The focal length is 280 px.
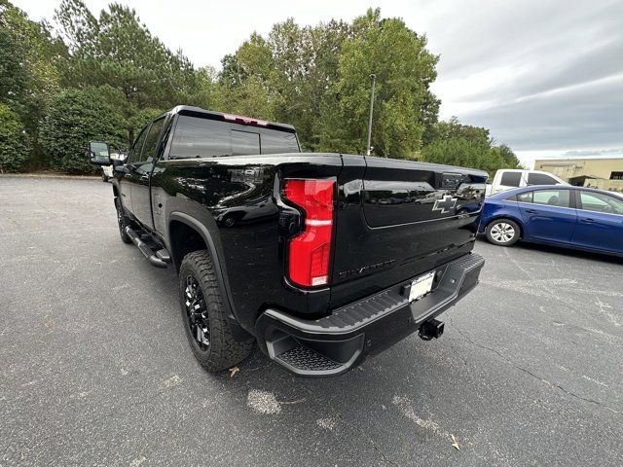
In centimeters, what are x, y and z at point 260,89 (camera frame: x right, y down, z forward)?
(-432, -1223, 2370)

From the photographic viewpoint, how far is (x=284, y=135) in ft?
11.2

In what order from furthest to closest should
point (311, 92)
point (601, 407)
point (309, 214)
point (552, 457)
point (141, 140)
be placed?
point (311, 92) → point (141, 140) → point (601, 407) → point (552, 457) → point (309, 214)

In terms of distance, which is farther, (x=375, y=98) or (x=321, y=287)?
(x=375, y=98)

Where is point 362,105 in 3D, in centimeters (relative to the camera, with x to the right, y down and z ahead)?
(333, -833, 1823)

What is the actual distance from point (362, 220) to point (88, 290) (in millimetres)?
3490

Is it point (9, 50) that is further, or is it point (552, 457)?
point (9, 50)

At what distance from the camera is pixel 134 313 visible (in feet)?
9.27

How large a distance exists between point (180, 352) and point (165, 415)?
24.0 inches

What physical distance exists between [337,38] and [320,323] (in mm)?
27521

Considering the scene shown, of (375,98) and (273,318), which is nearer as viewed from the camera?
(273,318)

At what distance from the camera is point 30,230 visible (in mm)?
5566

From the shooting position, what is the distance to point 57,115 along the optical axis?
14977 mm

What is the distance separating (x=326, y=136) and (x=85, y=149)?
14.7m

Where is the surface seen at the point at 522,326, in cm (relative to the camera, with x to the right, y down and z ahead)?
(224, 99, 298)

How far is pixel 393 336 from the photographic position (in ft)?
5.13

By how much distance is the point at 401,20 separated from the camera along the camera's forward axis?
17.5 metres

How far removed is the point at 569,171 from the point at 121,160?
78.4m

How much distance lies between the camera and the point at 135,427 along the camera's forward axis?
5.38ft

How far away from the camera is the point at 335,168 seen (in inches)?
48.8

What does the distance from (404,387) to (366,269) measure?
1.18 metres

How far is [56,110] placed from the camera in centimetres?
1497

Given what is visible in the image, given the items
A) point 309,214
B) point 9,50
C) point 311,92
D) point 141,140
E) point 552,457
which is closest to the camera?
point 309,214
